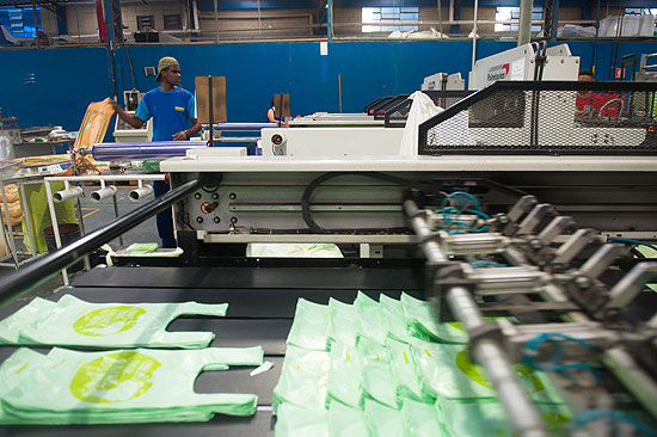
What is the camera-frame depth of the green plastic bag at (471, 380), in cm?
87.6
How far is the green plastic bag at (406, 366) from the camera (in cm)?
90.6
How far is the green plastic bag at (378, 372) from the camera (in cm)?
90.4
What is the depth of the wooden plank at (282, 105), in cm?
480.1
